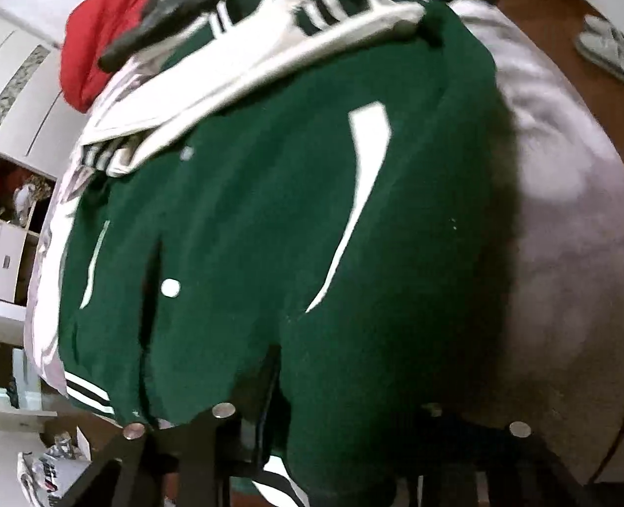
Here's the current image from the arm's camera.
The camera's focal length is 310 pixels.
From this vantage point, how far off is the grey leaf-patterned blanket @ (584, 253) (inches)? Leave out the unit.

4.5

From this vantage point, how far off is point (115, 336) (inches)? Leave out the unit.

10.1

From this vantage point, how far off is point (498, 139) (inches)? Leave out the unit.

6.2

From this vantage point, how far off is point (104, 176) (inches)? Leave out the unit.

15.7

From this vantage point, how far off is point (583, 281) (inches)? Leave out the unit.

4.4

